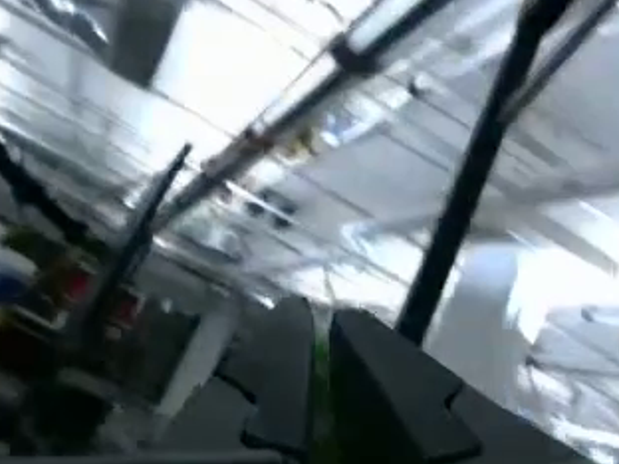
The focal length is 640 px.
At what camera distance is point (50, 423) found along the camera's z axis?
0.614 meters

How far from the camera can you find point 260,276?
4.341 meters

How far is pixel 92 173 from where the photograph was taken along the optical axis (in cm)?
453.4

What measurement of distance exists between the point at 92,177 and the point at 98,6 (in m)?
1.773

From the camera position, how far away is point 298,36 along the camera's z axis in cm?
272.4

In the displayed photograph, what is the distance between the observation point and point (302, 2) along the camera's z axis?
8.340 feet

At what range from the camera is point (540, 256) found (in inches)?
135.65

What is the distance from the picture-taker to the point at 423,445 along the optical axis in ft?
0.206

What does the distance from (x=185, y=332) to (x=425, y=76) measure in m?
2.071

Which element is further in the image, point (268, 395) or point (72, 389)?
point (72, 389)

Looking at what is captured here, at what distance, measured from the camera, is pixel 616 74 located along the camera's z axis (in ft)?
7.063

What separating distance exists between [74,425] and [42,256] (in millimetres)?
1087

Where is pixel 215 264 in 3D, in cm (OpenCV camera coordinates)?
(-62.2, 21.2, 416.9)

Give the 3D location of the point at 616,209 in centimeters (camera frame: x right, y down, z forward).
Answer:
(129.7, -9.9, 280.7)

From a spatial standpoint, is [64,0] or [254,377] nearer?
[254,377]

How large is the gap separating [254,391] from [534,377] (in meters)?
4.167

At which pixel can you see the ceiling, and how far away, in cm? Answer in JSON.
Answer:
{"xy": [473, 300], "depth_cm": 355.6}
